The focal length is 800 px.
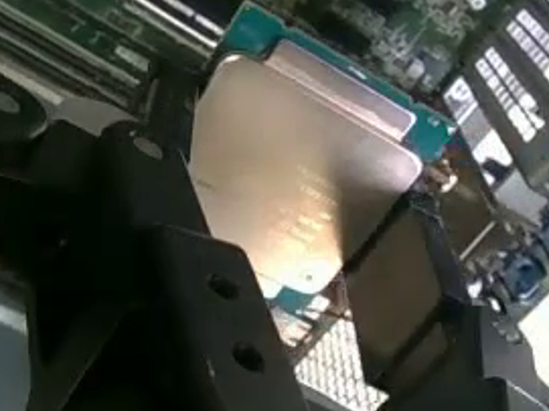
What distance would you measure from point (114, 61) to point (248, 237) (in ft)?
0.77

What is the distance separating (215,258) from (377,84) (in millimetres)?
60

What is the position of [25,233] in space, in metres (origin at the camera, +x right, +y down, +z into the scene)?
(-0.032, 0.004, 0.102)

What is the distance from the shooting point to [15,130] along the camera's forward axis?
10.0cm

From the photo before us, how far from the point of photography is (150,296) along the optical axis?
3.31 inches

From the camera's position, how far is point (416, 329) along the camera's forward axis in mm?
130

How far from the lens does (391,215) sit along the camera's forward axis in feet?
0.49

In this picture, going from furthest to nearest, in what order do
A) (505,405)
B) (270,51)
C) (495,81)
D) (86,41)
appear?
(86,41)
(495,81)
(270,51)
(505,405)

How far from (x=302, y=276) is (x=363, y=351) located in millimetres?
23

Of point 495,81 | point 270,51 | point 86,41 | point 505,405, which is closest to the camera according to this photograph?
point 505,405

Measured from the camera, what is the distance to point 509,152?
302 millimetres

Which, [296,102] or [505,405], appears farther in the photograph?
[296,102]

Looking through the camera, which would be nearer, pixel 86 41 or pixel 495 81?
pixel 495 81

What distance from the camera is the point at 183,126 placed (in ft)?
0.41

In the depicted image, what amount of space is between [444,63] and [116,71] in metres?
0.15

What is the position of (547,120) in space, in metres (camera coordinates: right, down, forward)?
(0.098, -0.031, 0.289)

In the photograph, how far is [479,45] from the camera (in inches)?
14.38

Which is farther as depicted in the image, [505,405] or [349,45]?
[349,45]

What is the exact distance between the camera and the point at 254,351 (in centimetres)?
8.0

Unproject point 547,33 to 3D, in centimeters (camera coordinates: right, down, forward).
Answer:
(10.8, -6.8, 31.7)

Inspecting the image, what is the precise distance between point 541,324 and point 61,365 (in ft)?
0.65

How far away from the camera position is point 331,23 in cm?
35.5
